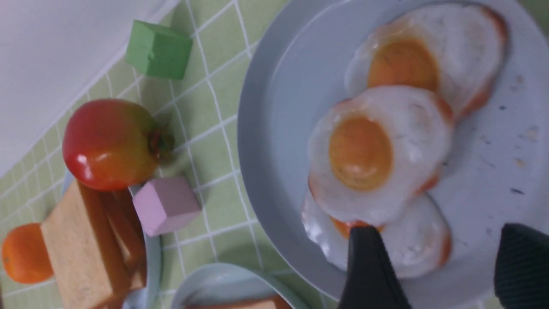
Estimate the camera's range to the spot at pixel (60, 152). [inches] Format: JSON

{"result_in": 19.7}

Which is closer to the camera if you compare the spot at pixel (327, 168) and the spot at pixel (453, 77)? Format: JSON

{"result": "spot at pixel (453, 77)"}

Tell me which of the spot at pixel (114, 133) and the spot at pixel (344, 243) sits nearer to the lens. Format: JSON

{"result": "spot at pixel (344, 243)"}

How far into the scene is the spot at pixel (348, 34), counting from the camera? [inches] Format: JSON

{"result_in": 9.0}

